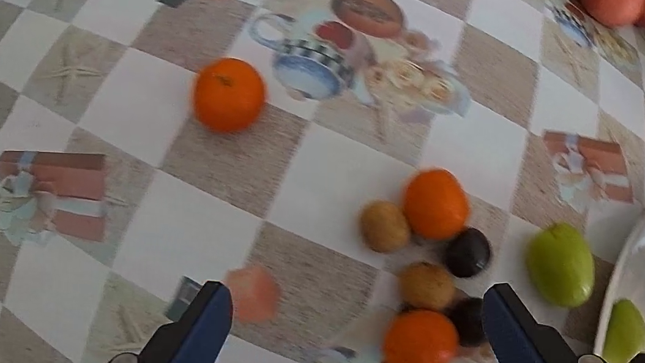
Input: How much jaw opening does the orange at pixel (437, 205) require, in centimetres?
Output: 3.1 cm.
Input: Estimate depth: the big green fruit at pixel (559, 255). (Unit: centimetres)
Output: 18.1 cm.
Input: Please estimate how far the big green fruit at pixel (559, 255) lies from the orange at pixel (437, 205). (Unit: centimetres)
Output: 7.8 cm.
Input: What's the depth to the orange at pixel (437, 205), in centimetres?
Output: 17.7 cm.
